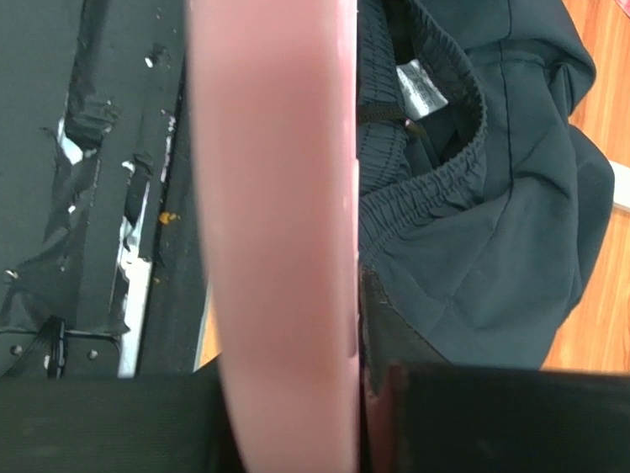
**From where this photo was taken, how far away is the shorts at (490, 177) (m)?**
0.359

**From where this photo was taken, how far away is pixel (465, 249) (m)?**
0.327

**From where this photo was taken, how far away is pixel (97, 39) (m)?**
0.314

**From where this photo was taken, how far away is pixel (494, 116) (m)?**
0.353

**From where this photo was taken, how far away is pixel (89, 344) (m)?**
0.327

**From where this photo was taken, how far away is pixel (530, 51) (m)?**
0.343

